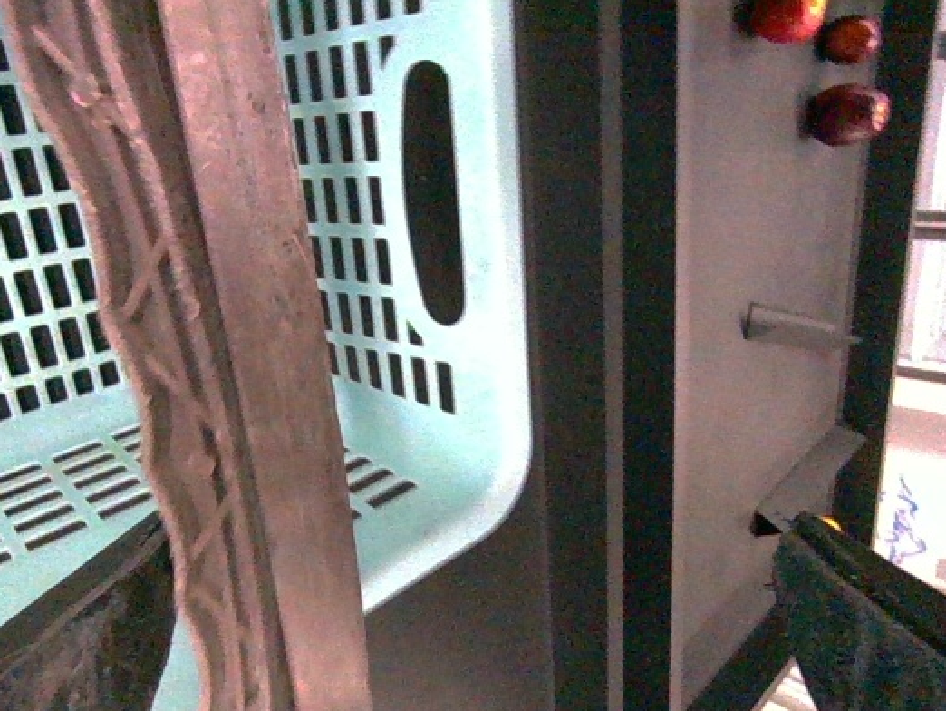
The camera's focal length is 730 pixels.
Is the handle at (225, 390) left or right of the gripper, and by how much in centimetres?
Left: 3.3 centimeters
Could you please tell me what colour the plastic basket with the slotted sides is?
The basket is a pale mint or light aqua colour.
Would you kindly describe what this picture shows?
A close-up, tilted view shows a brownish ridged strip in front of a slotted plastic basket, with dark bars, a grey surface holding a few small reddish round items, and dark gripper parts at the lower edges.
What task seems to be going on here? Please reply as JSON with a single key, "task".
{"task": "possibly picking up small round items and placing them in a basket"}
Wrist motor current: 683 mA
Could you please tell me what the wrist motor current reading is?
The wrist motor current is 683 mA.
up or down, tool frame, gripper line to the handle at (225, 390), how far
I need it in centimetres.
Up: 2.3 centimeters
